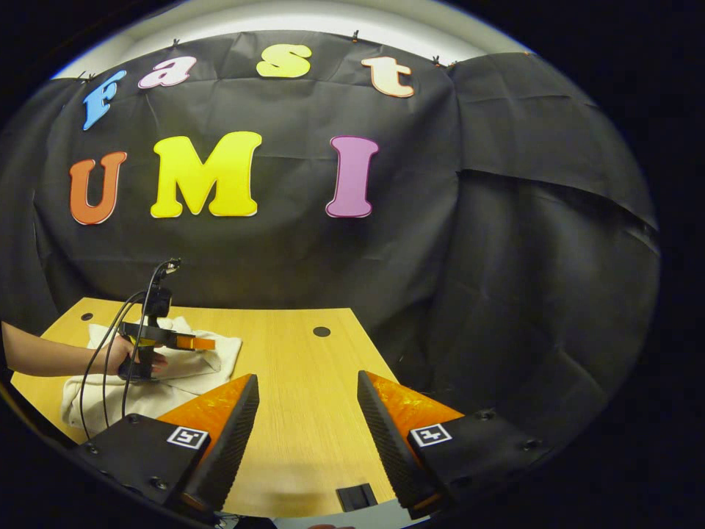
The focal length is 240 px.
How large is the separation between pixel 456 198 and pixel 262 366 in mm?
921

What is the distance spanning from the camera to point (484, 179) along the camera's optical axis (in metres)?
0.706

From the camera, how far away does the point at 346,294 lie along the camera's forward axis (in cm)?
87.4

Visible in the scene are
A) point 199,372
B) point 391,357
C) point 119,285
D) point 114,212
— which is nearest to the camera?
point 199,372

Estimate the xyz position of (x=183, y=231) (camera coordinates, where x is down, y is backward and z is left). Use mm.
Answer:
(-127, -604, 538)

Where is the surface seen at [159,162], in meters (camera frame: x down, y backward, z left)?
(-0.401, -0.502, 0.608)

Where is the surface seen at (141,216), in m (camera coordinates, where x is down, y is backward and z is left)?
(-0.197, -0.530, 0.692)

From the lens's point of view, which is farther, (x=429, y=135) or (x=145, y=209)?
(x=429, y=135)

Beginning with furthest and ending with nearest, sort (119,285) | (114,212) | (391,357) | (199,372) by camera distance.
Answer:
1. (391,357)
2. (119,285)
3. (114,212)
4. (199,372)

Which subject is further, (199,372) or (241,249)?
(241,249)

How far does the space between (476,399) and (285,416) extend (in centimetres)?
66.0

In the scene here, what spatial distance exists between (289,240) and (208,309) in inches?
16.00

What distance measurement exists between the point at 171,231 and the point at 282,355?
0.575 metres

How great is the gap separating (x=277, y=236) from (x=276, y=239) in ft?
0.046

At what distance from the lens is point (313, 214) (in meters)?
0.738

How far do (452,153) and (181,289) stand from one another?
1.210 meters

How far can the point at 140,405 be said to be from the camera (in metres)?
0.235

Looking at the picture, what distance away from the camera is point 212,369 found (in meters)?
0.426

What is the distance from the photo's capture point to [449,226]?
0.855 meters

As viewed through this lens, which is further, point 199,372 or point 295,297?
point 295,297

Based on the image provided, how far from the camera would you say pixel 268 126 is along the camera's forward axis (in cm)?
59.8

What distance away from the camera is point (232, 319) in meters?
0.673

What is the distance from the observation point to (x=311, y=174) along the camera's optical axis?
2.277 ft
